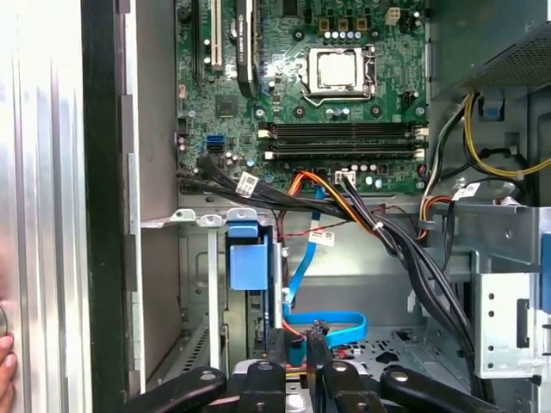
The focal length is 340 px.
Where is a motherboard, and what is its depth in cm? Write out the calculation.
Pixel: (294, 86)
Edges: (178, 96), (425, 96)
Apparent span = 425 - 178 = 247 px
Physical span ≈ 24.1 cm
Distance from the camera = focal length × physical span / apparent span = 340 × 24.1 / 247 = 33.2 cm
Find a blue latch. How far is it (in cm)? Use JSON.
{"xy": [546, 240], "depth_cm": 18.9}
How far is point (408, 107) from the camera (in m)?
0.328
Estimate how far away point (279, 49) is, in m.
0.333
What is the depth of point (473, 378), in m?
0.217
